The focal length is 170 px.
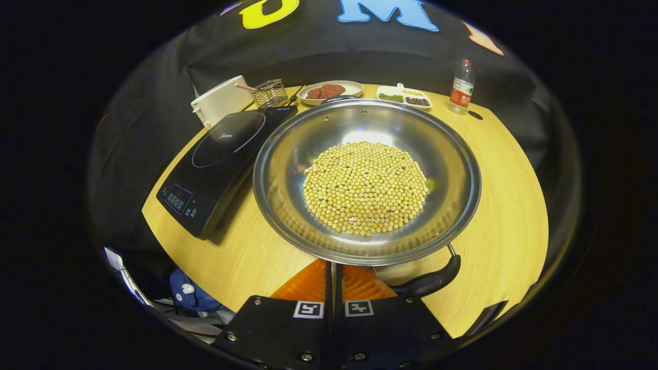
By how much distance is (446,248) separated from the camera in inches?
5.94

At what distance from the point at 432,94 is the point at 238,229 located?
0.707 m

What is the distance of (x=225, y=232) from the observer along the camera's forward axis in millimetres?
206

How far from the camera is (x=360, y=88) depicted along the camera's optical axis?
0.430 meters

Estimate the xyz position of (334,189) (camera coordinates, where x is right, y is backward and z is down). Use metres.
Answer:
(0.005, -0.203, 0.002)

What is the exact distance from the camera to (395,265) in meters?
0.153

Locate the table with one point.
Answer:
[507,195]

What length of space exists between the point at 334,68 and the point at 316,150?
50.8 centimetres

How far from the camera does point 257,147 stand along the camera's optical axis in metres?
0.247

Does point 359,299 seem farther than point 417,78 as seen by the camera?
No

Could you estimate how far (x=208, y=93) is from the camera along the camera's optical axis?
13.06 inches

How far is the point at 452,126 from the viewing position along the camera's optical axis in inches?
11.68

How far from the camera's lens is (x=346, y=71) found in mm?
468

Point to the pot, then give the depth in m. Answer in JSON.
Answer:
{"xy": [367, 180], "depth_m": 0.204}

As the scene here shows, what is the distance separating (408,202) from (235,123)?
1.360 ft

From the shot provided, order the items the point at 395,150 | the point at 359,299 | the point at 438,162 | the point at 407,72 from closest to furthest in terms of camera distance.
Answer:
the point at 359,299, the point at 438,162, the point at 395,150, the point at 407,72

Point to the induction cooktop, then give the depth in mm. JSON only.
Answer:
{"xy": [219, 161], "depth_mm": 239}

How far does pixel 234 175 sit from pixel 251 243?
0.372 ft

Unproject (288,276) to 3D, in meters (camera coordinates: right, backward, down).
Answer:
(-0.049, -0.162, 0.115)

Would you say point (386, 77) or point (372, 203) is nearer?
point (372, 203)
